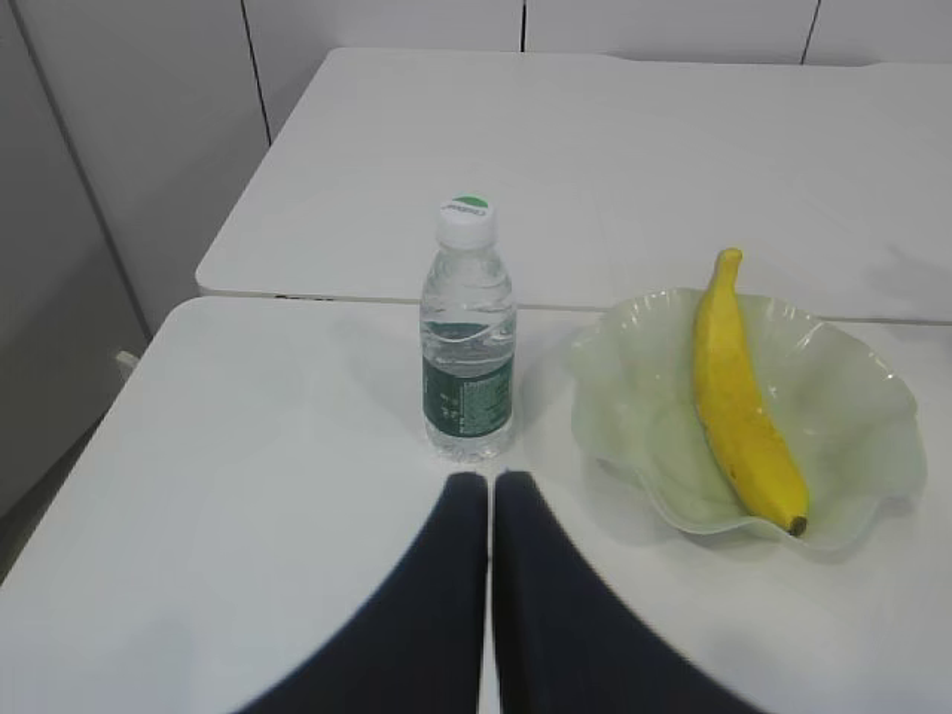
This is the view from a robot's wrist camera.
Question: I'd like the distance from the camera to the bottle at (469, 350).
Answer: 415 mm.

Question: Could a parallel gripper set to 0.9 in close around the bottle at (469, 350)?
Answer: No.

